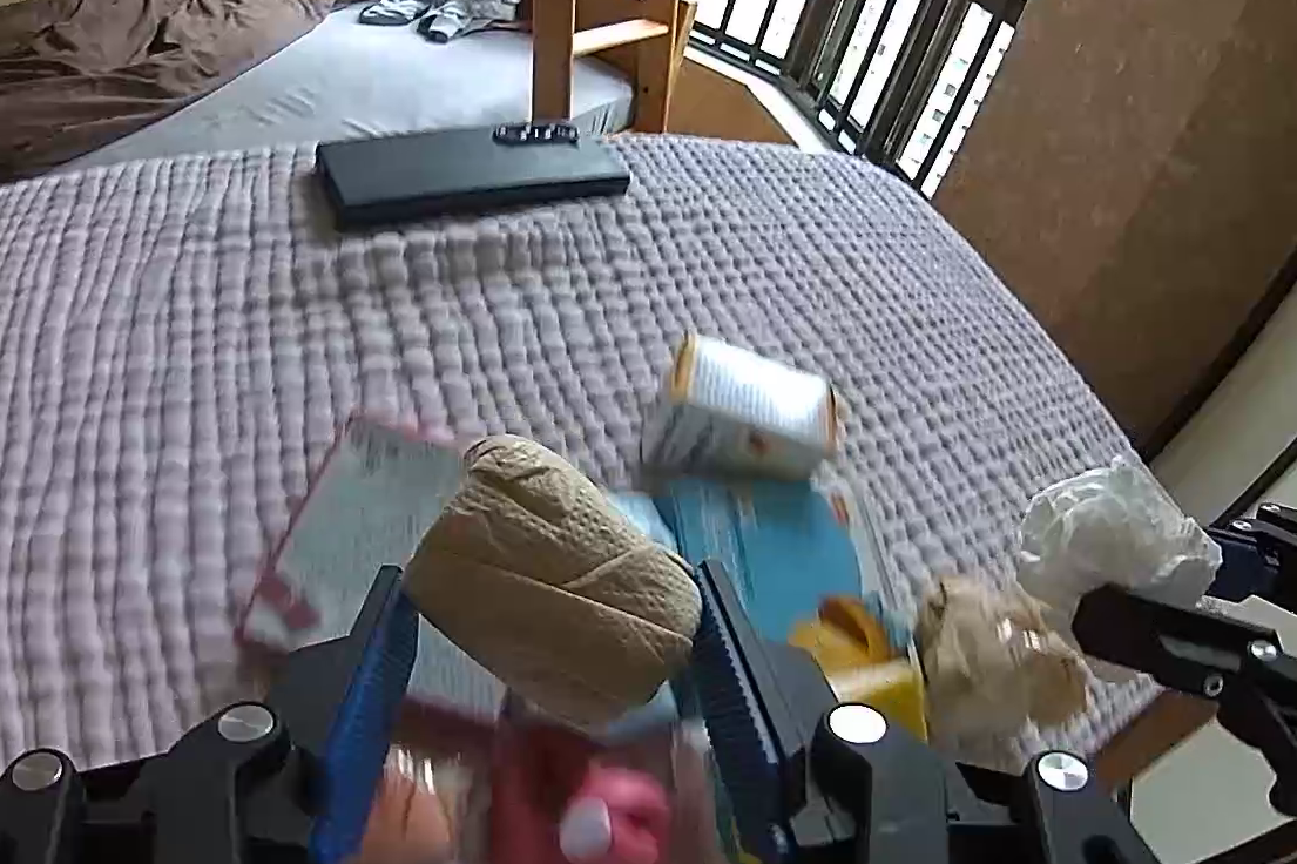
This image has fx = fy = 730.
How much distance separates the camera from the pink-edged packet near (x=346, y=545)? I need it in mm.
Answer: That's 198 millimetres.
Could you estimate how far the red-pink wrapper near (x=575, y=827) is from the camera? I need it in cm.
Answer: It's about 14.9 centimetres away.
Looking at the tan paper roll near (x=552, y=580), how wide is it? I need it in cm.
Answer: I'd say 4.1 centimetres.
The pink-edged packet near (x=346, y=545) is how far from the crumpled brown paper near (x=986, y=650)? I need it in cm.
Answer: 19.9 centimetres or so.
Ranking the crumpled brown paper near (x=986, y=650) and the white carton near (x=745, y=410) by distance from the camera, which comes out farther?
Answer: The white carton is further away.
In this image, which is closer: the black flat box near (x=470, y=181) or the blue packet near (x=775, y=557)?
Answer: Closer: the blue packet
